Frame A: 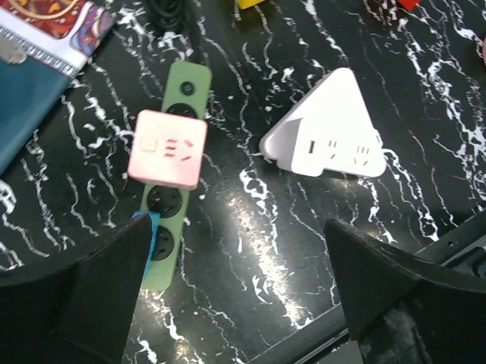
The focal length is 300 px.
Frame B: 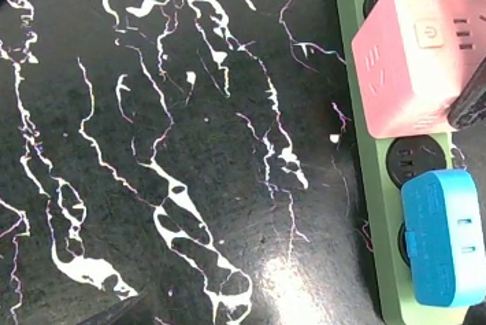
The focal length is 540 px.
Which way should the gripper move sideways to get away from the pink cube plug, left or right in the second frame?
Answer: left
